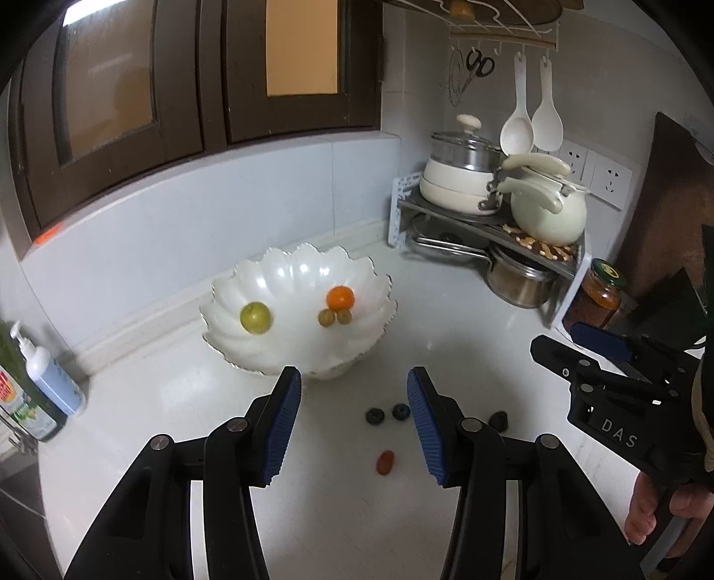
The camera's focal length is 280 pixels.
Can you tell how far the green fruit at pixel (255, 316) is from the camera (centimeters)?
38.1 cm

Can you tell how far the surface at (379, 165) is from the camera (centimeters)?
54.0 cm

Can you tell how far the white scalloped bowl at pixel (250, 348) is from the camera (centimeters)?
38.0 cm

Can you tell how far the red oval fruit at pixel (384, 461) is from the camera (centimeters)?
25.9 cm

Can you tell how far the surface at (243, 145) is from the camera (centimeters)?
40.0 cm

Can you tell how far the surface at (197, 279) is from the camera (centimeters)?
41.9 cm

